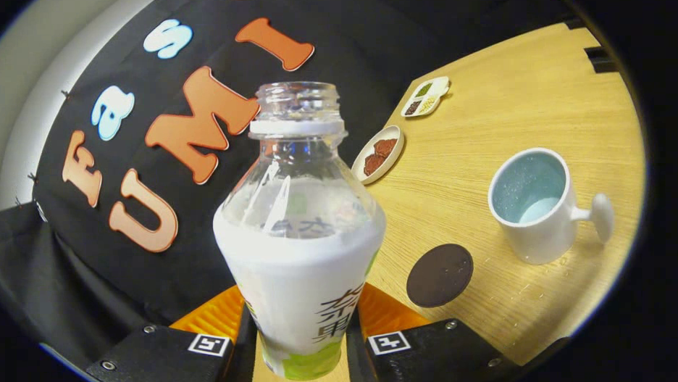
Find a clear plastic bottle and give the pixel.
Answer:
(298, 227)

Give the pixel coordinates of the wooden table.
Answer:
(526, 88)

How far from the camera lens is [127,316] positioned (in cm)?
47.7

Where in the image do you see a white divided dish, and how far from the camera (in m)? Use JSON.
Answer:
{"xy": [426, 97], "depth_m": 0.622}

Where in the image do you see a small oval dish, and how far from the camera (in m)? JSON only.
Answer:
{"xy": [378, 154], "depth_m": 0.645}

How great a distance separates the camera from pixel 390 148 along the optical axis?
0.607 metres

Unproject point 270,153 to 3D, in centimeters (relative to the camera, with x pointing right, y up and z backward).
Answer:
(-2.4, 1.5, -8.2)

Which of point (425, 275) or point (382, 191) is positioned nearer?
point (425, 275)

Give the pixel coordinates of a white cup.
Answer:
(537,205)

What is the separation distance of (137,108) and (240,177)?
0.504m

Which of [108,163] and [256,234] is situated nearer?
[256,234]

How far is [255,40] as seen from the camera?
650 millimetres

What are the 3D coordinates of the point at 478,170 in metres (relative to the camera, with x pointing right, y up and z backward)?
(0.232, 0.034, -0.342)

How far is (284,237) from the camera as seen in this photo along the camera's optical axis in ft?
0.231

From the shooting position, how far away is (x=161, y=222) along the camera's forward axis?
2.085 feet

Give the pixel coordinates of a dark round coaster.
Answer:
(440, 275)

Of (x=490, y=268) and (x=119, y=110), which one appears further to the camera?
(x=119, y=110)

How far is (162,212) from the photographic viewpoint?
2.072 ft

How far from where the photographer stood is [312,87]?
7.6 cm

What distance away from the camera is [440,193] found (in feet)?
1.279

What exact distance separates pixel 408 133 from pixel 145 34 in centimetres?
113.9

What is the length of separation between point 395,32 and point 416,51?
0.436 feet

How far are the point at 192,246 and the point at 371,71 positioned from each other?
0.961 meters
